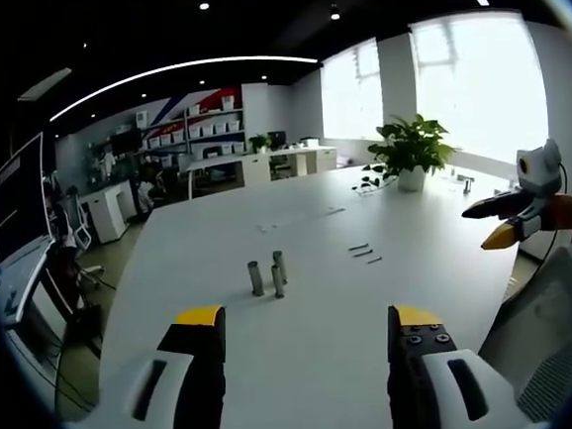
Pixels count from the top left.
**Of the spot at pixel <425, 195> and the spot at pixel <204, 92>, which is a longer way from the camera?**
the spot at pixel <204, 92>

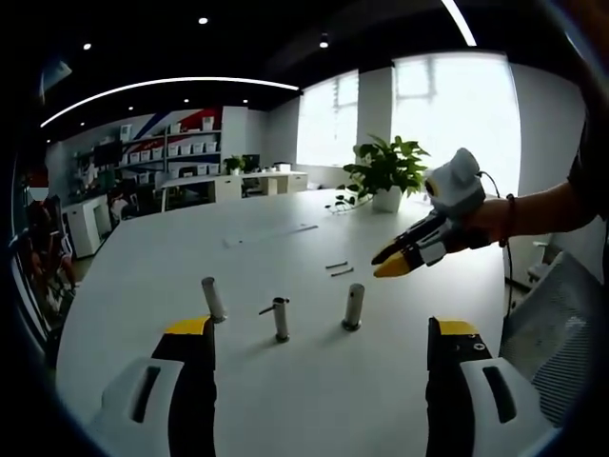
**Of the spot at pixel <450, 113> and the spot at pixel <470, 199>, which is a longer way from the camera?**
the spot at pixel <450, 113>

